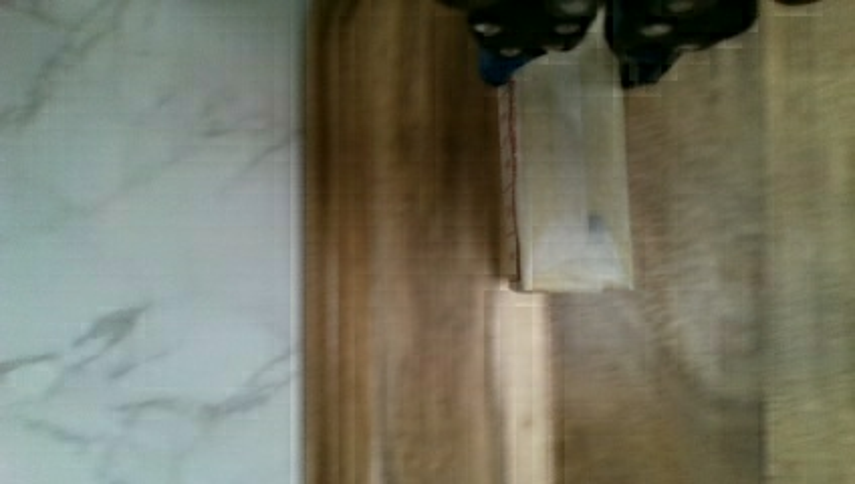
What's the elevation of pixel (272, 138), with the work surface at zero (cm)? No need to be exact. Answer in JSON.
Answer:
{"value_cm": 0}
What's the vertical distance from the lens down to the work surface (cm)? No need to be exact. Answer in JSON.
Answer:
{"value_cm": 24}
